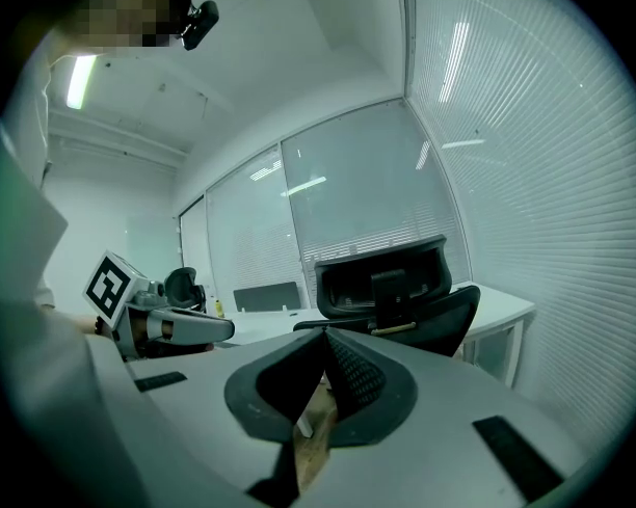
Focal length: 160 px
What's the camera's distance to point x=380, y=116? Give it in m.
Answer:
approx. 1.04 m
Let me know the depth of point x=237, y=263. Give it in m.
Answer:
approx. 1.60 m
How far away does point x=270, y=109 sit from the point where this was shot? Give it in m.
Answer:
approx. 1.45 m
